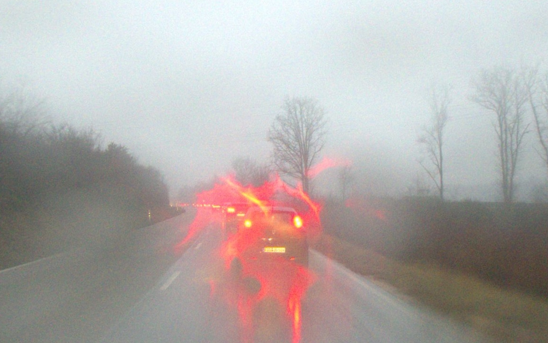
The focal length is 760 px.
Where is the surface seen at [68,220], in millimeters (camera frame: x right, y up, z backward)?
(-10618, -2412, -39346)

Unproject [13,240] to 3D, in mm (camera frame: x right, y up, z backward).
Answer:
(-9144, -2307, -26670)

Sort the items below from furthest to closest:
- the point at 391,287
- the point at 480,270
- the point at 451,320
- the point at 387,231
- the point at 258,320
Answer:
the point at 387,231 → the point at 480,270 → the point at 258,320 → the point at 391,287 → the point at 451,320

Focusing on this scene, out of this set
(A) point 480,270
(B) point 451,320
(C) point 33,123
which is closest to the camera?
(B) point 451,320

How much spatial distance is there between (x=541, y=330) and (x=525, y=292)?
986 cm

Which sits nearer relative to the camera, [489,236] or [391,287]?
[391,287]

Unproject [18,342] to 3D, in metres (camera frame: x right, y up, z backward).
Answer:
(-2.80, -1.79, -8.32)

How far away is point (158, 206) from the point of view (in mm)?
56599

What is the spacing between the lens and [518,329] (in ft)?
30.4

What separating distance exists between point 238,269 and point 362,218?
28.2 metres

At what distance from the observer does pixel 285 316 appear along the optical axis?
54.3 ft

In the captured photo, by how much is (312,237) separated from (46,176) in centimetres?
2927

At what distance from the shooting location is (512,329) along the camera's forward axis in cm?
931

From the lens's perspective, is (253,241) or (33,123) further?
(33,123)

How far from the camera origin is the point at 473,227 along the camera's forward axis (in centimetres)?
2258

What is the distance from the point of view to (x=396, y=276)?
1532 cm

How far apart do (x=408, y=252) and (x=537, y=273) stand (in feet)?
43.3

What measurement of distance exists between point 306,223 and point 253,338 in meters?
2.64

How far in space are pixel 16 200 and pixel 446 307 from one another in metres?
25.5

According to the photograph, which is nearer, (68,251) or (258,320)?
(258,320)

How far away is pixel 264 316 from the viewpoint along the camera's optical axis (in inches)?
655

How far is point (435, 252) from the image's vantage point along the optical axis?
90.7 ft

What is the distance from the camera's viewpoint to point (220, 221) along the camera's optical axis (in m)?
43.3
